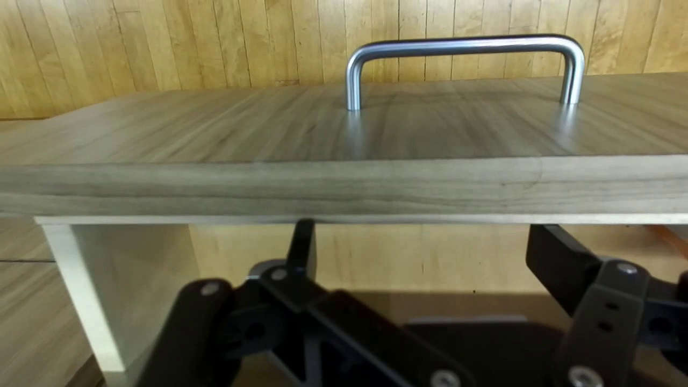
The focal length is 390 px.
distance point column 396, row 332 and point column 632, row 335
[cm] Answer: 5.0 cm.
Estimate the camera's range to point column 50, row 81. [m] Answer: 1.009 m.
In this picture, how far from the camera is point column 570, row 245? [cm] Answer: 13.2 cm.
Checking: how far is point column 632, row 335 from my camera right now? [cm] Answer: 8.4 cm.
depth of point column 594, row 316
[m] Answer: 0.090 m.
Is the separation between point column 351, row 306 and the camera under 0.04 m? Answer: Nope.
